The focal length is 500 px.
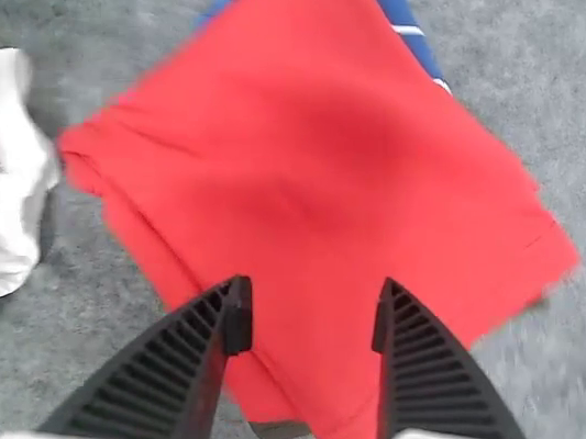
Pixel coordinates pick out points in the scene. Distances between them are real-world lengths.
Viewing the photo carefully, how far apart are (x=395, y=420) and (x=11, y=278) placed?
0.613 ft

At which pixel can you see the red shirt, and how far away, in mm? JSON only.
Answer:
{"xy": [311, 189], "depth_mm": 188}

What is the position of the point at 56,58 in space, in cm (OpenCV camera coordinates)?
(-11.0, -7.5, 22.6)

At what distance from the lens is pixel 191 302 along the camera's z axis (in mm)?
116

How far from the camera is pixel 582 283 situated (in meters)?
0.290

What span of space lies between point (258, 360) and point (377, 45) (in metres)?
0.131

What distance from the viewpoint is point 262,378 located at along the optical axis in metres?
0.187

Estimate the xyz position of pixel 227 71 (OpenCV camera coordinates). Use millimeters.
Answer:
(-24, -54, 179)

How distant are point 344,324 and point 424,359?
9.1 cm

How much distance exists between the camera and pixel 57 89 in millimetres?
226

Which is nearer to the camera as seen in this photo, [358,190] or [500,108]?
[358,190]

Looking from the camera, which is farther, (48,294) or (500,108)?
(500,108)

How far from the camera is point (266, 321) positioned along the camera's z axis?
0.181m

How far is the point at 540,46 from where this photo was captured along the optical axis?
28.4 centimetres

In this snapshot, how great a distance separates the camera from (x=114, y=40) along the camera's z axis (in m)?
0.232

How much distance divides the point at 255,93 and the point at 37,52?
0.117m

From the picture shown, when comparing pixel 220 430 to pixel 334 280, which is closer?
pixel 334 280

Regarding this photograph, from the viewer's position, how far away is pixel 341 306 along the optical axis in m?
0.191
